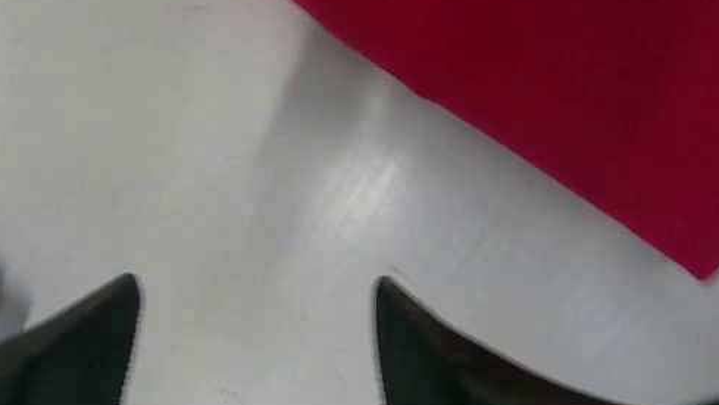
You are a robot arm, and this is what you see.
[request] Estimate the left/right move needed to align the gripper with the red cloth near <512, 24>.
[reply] Right: 7.4 cm
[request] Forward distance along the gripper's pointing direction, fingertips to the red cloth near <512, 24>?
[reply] Roughly 6.8 cm
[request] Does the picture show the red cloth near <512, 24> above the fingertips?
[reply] Yes
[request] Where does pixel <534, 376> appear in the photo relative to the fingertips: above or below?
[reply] Below
